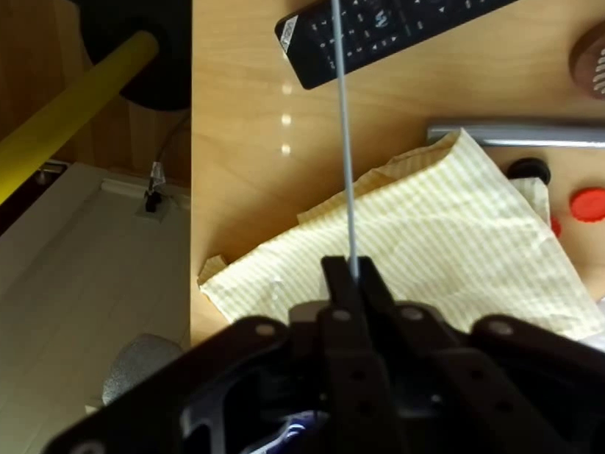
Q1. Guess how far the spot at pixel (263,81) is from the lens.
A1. 0.453 m

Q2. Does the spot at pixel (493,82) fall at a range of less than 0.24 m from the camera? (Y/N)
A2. N

